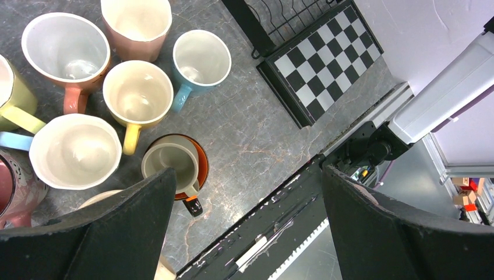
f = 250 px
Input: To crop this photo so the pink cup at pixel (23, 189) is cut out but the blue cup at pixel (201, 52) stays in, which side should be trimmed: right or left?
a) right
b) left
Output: b
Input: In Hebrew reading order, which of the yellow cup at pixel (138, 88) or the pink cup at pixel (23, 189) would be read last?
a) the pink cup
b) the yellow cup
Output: a
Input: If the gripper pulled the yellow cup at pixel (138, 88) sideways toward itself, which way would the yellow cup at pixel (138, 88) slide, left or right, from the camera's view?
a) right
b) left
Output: a
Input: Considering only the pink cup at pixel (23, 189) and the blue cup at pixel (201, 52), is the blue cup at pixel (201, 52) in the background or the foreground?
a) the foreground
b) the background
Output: b
